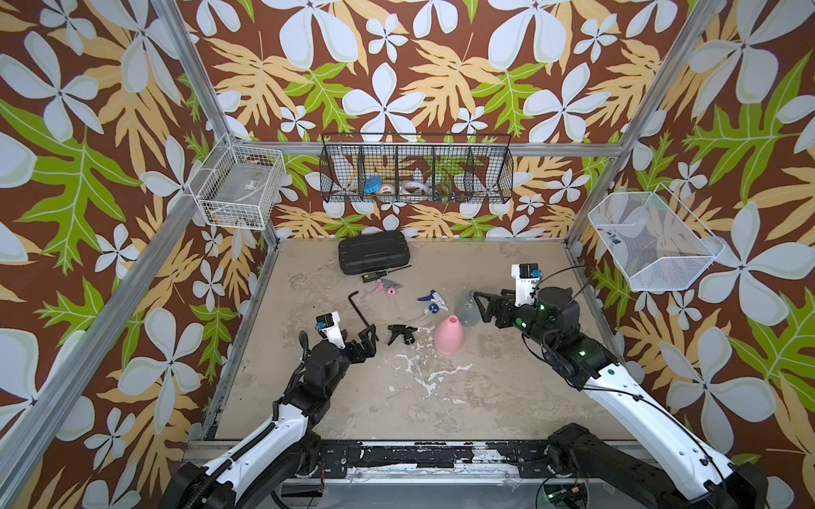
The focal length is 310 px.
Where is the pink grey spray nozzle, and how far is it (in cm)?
(391, 287), 106.8 cm
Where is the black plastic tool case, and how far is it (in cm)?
(377, 251), 111.4 cm
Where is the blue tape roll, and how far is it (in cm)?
(373, 185), 96.9 cm
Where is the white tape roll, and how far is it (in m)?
(415, 187), 1.006 m
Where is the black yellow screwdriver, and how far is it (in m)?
(373, 276), 1.097 m
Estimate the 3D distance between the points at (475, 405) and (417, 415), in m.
0.16
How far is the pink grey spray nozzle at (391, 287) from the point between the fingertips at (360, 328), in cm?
25.7
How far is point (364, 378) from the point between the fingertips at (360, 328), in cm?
17.0
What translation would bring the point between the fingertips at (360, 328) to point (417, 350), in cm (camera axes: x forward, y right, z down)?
9.8, 15.8, 8.2
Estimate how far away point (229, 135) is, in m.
0.92
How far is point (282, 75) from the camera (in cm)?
80.8
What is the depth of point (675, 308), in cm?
77.4
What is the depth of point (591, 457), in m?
0.60
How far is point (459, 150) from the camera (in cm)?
94.1
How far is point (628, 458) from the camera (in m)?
0.56
